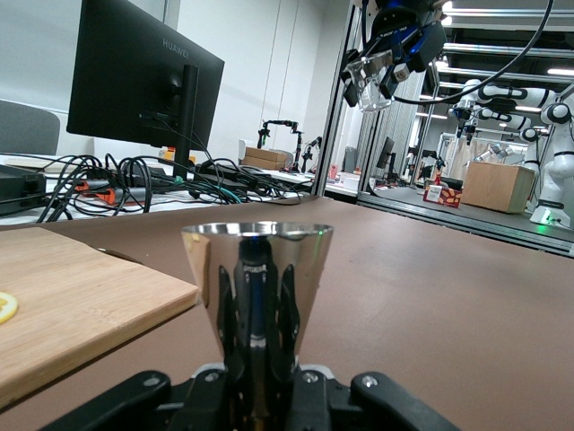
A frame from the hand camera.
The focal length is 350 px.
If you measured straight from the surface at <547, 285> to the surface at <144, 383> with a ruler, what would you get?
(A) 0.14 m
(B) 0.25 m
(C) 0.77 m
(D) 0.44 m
(C)

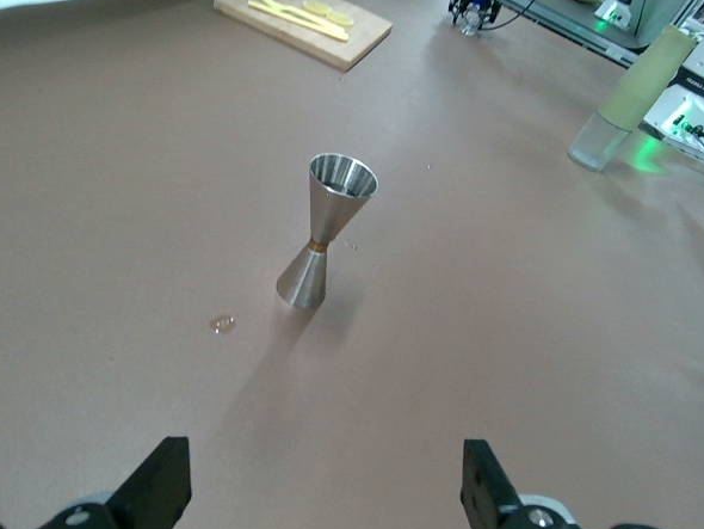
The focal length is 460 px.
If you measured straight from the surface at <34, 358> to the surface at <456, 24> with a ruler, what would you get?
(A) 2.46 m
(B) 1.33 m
(B)

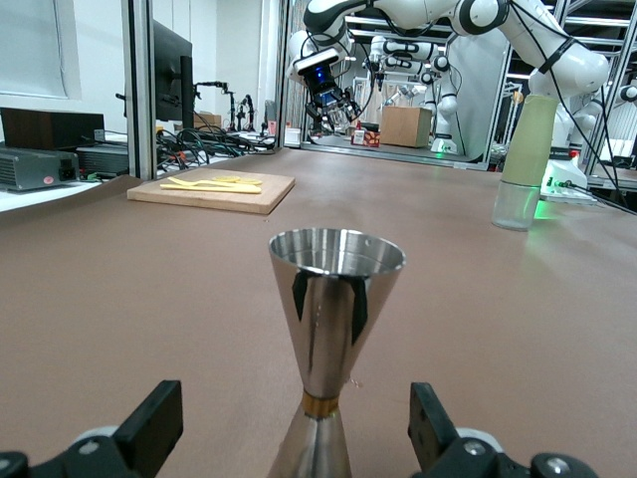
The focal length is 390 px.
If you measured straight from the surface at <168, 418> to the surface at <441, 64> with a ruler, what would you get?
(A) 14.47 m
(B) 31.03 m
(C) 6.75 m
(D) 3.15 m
(D)

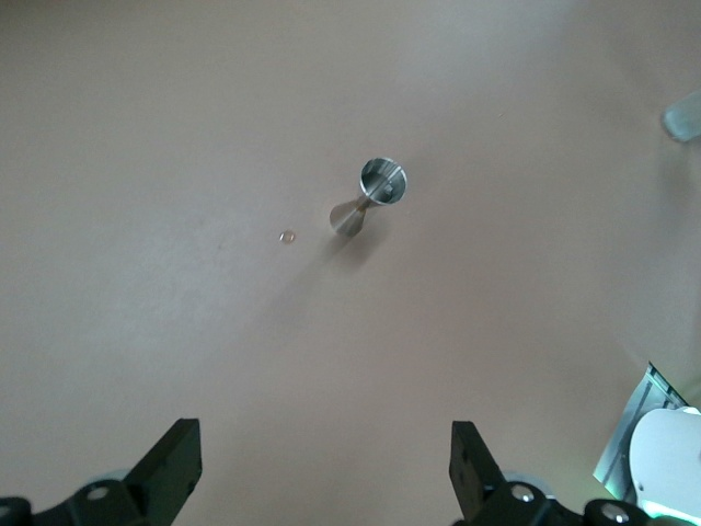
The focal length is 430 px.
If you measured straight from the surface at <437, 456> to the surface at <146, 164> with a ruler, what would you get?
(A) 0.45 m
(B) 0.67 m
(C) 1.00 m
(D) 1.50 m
(A)

